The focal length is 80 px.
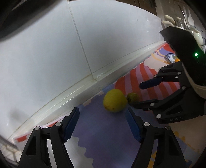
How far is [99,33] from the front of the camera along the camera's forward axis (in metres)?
0.150

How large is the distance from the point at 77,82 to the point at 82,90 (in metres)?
0.022

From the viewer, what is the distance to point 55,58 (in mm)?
123

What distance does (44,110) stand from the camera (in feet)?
0.481

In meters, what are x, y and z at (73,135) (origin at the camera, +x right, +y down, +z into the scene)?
(-0.065, 0.105, 0.143)

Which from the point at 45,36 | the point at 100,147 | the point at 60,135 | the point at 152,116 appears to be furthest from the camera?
the point at 152,116

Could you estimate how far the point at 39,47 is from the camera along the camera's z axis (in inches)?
3.62

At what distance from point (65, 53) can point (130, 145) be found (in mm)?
211

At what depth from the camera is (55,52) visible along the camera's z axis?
118 millimetres

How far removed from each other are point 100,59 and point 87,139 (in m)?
0.184

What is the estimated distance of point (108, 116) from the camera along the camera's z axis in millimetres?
164

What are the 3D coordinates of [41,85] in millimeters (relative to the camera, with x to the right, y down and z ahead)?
(-123, -5, 125)

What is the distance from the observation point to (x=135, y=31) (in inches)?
8.18

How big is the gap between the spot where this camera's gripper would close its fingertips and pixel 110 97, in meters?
0.029

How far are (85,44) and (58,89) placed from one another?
4.41 inches

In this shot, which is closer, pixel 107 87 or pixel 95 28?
pixel 95 28

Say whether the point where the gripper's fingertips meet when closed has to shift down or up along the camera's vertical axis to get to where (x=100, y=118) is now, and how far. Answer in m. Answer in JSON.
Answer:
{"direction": "down", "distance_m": 0.032}

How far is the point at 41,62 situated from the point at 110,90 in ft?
0.486

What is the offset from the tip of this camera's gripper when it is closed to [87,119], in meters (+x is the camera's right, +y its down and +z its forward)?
(-0.033, 0.036, 0.036)

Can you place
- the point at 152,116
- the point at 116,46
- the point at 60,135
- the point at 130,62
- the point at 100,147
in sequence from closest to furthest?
the point at 60,135 < the point at 100,147 < the point at 152,116 < the point at 116,46 < the point at 130,62

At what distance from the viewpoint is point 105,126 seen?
14.9 cm

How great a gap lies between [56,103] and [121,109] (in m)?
0.144

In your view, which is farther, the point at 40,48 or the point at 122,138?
the point at 122,138

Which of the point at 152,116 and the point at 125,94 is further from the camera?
the point at 125,94

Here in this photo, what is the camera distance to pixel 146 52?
280 millimetres

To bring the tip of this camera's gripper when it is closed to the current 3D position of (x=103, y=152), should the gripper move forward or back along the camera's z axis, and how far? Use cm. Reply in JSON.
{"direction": "back", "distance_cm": 2.0}

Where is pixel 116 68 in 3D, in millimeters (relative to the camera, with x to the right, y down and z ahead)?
(40, -53, 218)
